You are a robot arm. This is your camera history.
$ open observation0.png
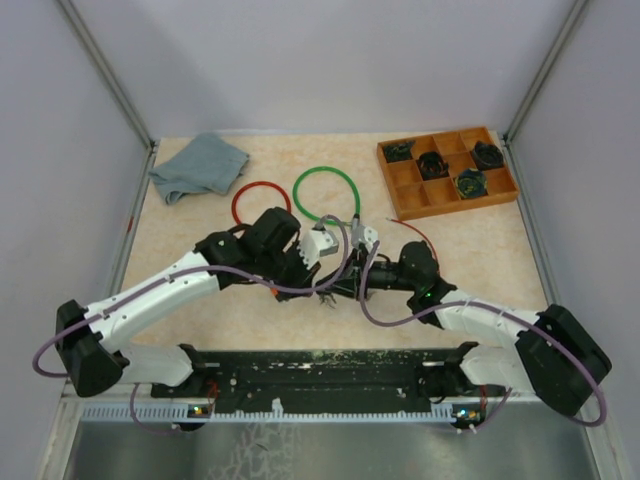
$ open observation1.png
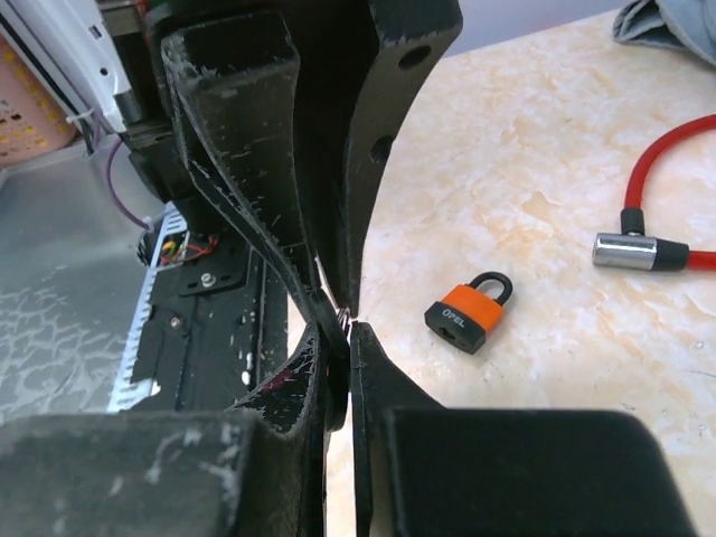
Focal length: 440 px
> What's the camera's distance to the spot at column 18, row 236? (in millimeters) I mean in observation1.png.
581
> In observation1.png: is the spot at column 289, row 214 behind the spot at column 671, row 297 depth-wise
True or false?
False.
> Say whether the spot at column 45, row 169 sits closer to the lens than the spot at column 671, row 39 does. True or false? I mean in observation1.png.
False.
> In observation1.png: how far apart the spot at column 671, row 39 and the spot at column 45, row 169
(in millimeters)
890
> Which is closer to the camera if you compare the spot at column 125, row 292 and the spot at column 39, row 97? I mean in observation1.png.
spot at column 125, row 292
